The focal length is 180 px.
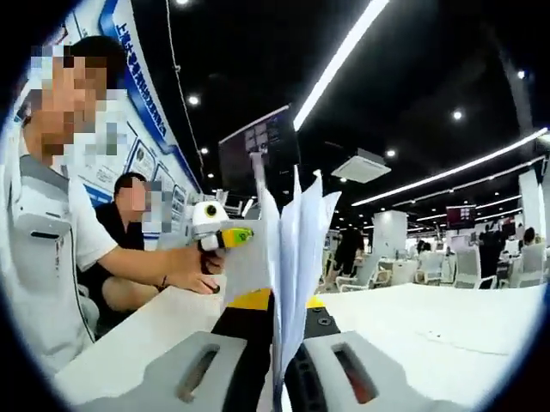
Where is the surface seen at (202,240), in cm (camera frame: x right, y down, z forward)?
(-11.9, 5.3, 27.5)

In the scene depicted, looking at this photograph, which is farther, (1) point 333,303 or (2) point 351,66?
(2) point 351,66

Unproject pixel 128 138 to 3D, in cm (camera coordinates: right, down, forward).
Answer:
(-164.0, -78.0, 140.9)

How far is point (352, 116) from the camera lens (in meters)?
2.367

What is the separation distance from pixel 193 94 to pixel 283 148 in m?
2.474

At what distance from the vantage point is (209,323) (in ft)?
0.993

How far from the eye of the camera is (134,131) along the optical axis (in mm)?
1498

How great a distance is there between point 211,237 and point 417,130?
11.293 feet

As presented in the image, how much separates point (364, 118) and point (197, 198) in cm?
501.8

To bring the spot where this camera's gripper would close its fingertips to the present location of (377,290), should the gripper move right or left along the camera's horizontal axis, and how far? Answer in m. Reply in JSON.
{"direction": "right", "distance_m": 0.478}

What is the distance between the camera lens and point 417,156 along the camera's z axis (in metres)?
2.787

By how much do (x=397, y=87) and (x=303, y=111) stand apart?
1.391m

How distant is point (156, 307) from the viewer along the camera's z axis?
295 millimetres

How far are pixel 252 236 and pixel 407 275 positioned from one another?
3.642 metres

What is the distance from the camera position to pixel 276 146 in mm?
861

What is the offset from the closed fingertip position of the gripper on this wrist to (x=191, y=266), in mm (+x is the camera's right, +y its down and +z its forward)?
(-192, 71, 219)

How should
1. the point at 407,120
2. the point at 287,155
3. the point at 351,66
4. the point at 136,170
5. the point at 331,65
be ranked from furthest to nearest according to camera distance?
the point at 407,120 → the point at 136,170 → the point at 351,66 → the point at 331,65 → the point at 287,155

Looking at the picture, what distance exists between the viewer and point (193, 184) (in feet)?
16.156

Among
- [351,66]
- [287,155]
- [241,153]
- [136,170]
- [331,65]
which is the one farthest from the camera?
[136,170]

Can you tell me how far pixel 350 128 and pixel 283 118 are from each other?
238.9cm

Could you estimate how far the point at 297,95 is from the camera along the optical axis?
2.199m

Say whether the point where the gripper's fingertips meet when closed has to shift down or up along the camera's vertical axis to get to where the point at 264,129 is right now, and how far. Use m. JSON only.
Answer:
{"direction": "up", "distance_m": 0.475}

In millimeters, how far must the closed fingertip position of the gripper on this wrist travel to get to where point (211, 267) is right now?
261

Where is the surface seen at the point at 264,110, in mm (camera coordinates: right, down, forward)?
(-175, -1569, 2588)

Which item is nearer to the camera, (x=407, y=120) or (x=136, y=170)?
(x=136, y=170)

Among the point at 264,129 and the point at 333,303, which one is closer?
the point at 333,303

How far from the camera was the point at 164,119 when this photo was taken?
2190 millimetres
